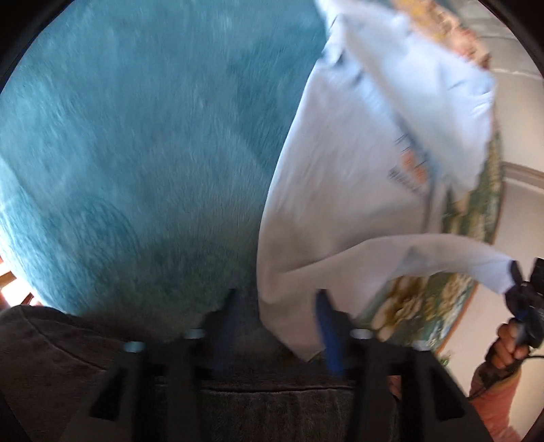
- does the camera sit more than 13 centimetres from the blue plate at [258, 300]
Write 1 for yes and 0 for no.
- Not visible.
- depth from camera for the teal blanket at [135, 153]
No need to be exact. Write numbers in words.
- Ten centimetres.
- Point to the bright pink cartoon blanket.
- No bright pink cartoon blanket visible.
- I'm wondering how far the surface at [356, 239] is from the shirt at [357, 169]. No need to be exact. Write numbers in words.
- Seven centimetres.
